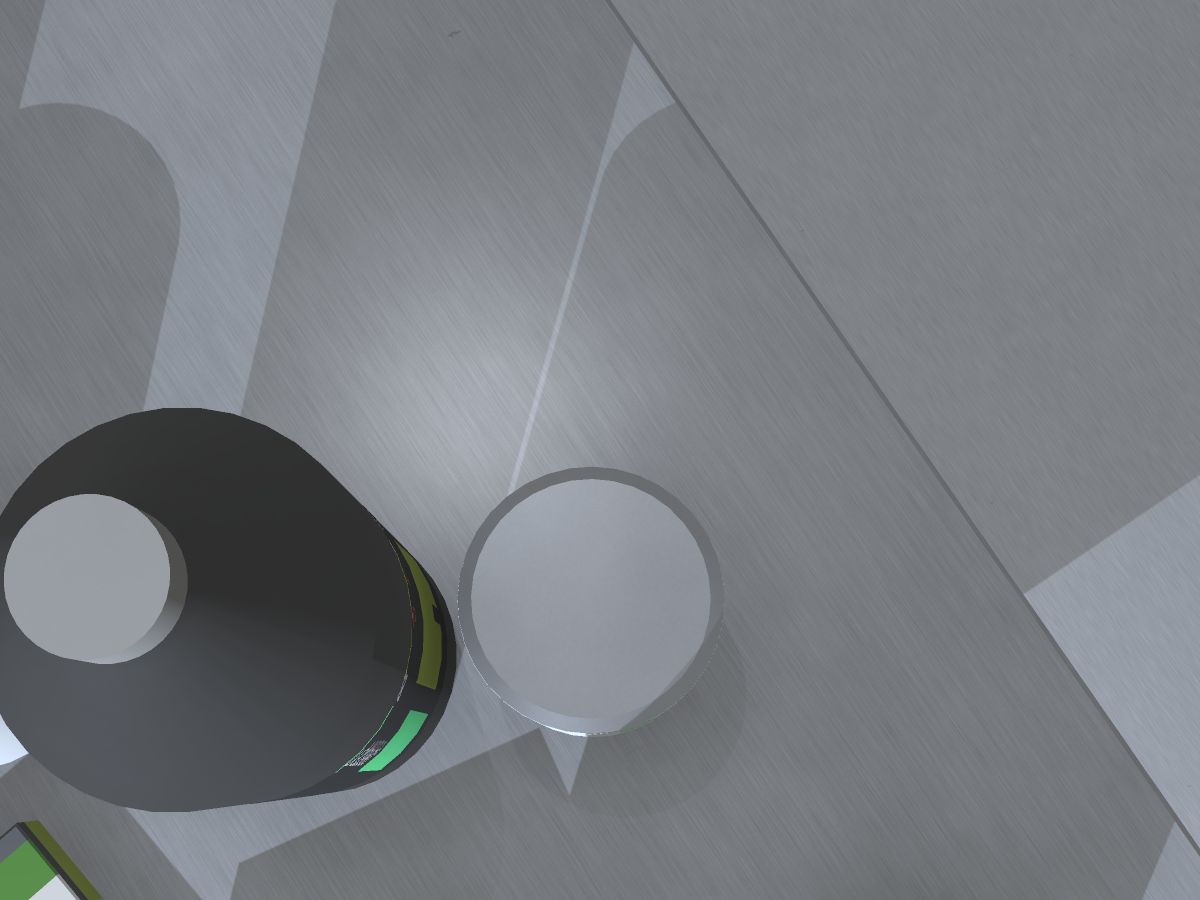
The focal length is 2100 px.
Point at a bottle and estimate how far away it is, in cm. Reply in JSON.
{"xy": [211, 620], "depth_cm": 40.7}
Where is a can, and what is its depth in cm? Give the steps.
Position in the image: (591, 601)
Edges: (497, 694), (684, 506)
Span in the image = √((684 - 497)² + (694 - 506)²) = 265 px
Physical span ≈ 7.3 cm
Depth = focal length · physical span / span in the image = 2100 · 7.3 / 265 = 57.8 cm
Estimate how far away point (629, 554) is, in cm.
58.0
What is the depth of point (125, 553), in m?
0.379
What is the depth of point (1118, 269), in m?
1.668
